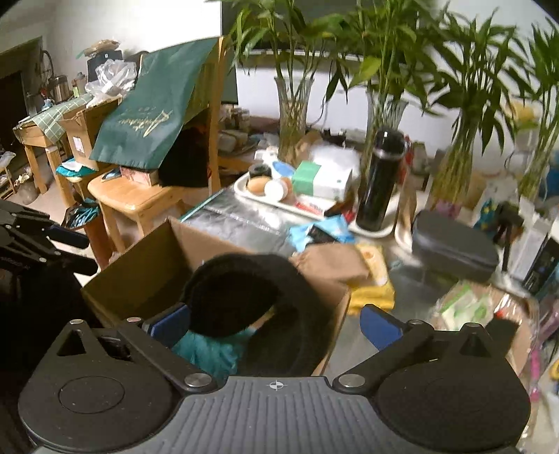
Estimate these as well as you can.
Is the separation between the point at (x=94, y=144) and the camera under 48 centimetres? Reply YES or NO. NO
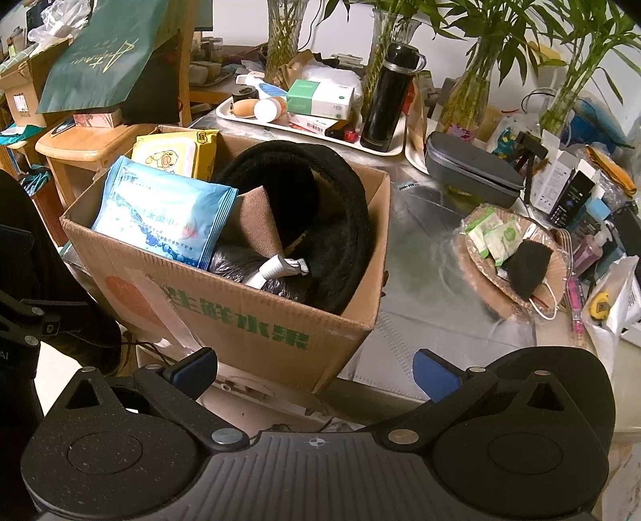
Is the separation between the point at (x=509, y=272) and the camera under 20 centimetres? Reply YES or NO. NO
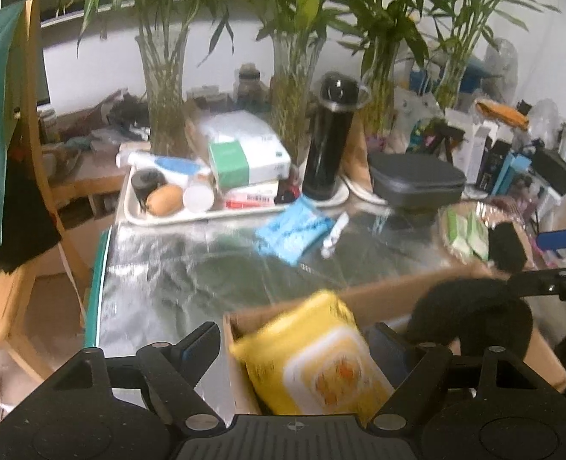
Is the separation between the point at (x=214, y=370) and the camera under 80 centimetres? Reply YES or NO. YES
